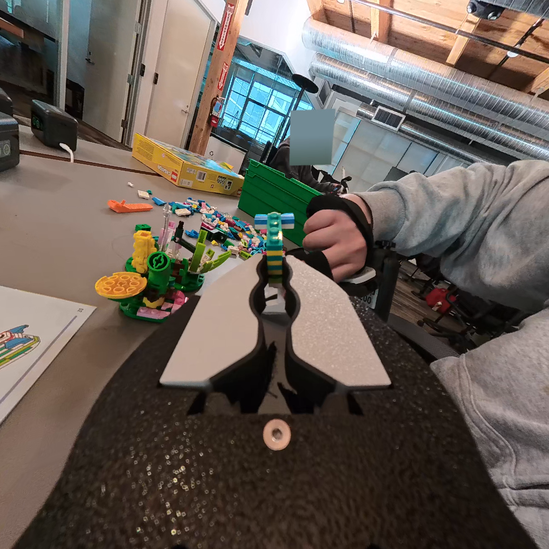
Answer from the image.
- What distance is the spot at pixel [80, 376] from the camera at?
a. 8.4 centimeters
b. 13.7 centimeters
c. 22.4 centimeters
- b
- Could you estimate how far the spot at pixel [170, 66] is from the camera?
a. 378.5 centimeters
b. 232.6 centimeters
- a
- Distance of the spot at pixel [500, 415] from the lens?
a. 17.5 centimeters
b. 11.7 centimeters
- a
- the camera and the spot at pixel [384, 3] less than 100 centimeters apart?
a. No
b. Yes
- a
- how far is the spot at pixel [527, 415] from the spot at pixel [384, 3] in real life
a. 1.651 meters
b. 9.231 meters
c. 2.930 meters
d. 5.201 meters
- d
